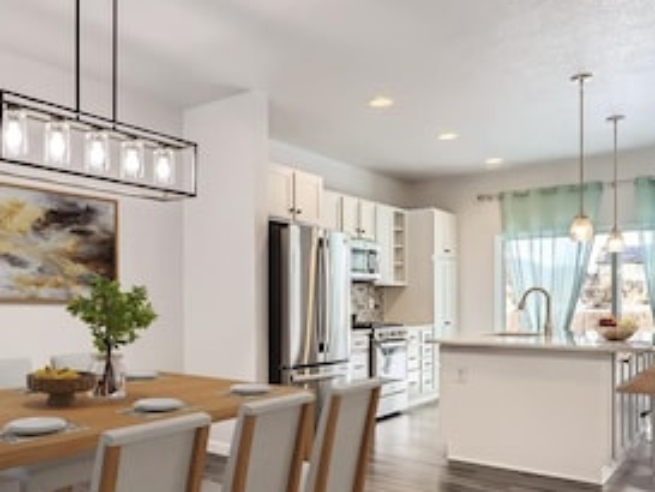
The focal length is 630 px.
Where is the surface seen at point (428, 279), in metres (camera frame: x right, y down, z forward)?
(1.06, 0.41, 7.53)

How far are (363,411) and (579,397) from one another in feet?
8.05

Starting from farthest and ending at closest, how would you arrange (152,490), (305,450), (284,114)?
(284,114) → (305,450) → (152,490)

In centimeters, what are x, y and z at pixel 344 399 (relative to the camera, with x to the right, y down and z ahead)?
(5, 55, 226)

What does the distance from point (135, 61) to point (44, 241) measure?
127cm

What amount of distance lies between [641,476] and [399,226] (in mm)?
3771

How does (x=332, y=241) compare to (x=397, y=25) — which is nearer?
(x=397, y=25)

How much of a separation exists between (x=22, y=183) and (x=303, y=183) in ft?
7.87

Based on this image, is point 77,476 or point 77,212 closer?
point 77,476

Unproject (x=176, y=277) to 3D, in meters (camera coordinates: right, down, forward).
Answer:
(-1.19, 0.25, 4.78)

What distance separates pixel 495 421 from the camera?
4605 millimetres

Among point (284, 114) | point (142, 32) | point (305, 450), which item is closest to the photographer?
point (305, 450)

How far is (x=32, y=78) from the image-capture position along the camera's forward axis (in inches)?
149

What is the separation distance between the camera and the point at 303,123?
5.57 m

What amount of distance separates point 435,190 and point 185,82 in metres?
4.62

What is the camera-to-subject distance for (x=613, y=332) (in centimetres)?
507

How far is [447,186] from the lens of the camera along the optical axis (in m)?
8.30

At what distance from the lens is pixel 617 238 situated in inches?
216

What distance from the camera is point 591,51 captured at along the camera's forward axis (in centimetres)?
434

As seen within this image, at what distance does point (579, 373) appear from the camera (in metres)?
4.38

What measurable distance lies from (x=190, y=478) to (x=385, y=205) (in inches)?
242

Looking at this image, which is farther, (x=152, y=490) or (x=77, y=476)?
(x=77, y=476)

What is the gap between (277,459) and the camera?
78.9 inches
